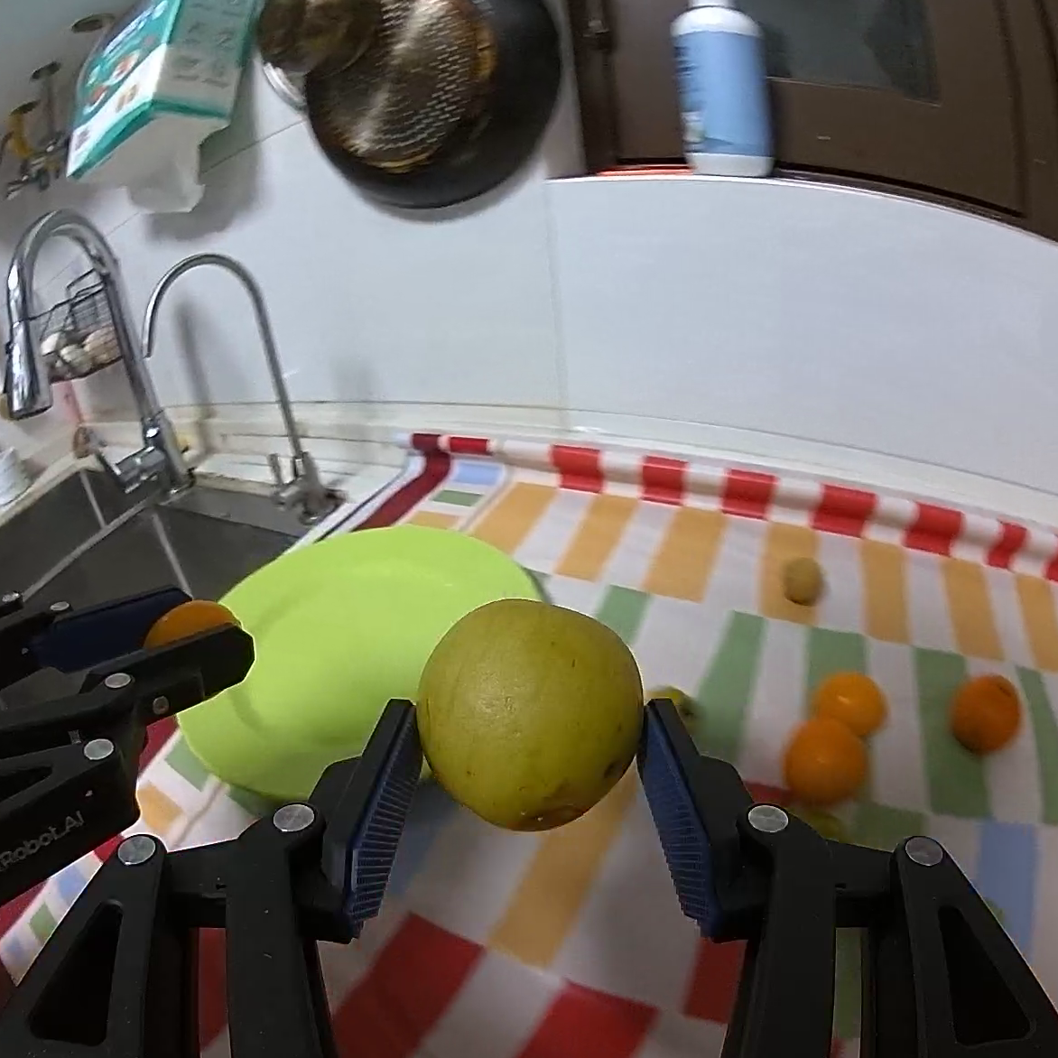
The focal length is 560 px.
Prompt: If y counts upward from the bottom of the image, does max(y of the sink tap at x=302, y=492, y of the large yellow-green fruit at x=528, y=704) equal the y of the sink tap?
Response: yes

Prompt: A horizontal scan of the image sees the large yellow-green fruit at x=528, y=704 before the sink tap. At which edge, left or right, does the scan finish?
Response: left

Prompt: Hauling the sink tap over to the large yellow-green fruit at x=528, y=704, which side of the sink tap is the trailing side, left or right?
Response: left

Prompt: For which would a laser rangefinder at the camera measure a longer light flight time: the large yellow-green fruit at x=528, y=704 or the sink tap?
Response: the sink tap

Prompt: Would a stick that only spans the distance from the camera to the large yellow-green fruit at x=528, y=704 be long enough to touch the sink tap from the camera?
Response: no

